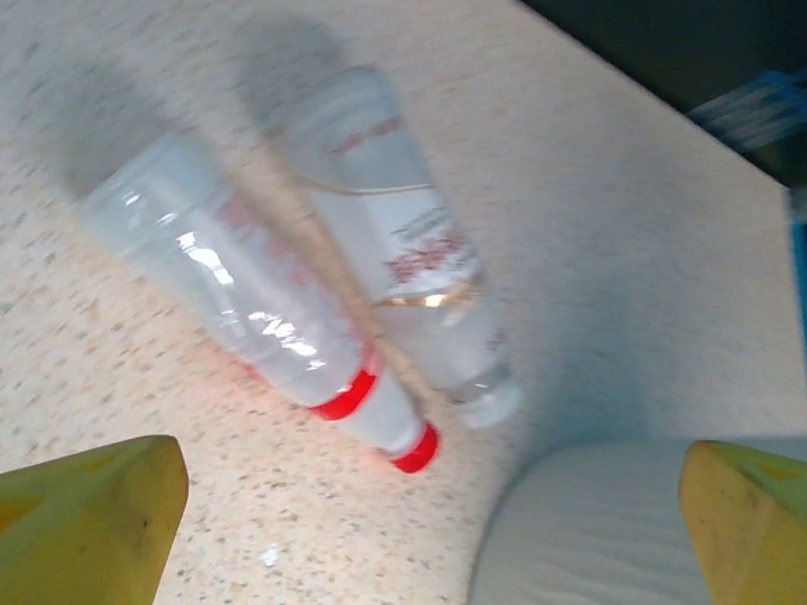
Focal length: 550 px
Setting something down next to the paler bottle at (410, 263) but not between the red-capped bottle at (263, 301) and the paler bottle at (410, 263), which side of the paler bottle at (410, 263) should it go, left or right?
A: left
B: right
B

To help a person at the camera spot the red-capped bottle at (263, 301), should I tell them it's right or left of the paler bottle at (410, 263)?
A: left
B: right
A

